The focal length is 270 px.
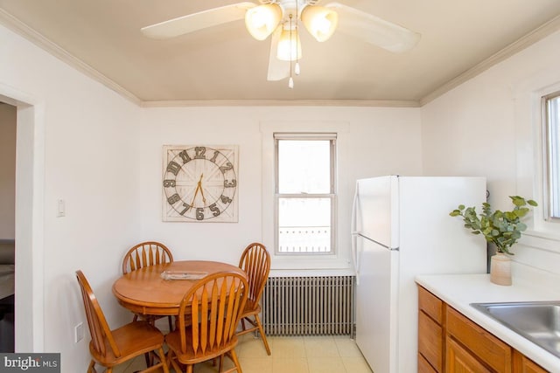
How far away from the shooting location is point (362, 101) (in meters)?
2.83

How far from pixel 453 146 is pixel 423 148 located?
1.55ft

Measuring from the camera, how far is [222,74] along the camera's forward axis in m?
2.18

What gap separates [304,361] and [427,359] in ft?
3.37

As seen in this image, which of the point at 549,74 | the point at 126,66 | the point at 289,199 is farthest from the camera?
the point at 289,199

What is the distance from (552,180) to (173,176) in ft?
9.73

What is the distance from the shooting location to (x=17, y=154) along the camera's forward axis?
1646 millimetres

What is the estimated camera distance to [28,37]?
5.19 ft

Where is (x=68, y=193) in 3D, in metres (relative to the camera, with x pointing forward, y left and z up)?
(1.89, 1.47, -0.05)

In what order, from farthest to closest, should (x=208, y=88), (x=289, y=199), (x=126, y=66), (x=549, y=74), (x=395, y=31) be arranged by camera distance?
(x=289, y=199) > (x=208, y=88) > (x=126, y=66) > (x=549, y=74) > (x=395, y=31)

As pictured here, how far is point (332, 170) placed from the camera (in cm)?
294

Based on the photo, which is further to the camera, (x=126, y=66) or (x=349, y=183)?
(x=349, y=183)

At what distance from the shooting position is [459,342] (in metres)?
1.42

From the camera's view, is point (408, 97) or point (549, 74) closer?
point (549, 74)

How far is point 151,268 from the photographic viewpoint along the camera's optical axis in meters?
2.44

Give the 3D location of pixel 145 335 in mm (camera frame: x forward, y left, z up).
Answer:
(1885, 927, -1026)

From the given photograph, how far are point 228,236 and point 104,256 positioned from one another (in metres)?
1.08

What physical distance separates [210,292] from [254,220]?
1.05 metres

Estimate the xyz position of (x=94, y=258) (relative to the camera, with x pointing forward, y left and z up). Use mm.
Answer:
(2152, 1458, -565)

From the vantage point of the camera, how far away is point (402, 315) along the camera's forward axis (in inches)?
72.7

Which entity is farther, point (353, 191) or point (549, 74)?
point (353, 191)

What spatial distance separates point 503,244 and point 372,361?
1.29m

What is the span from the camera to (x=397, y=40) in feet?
3.69
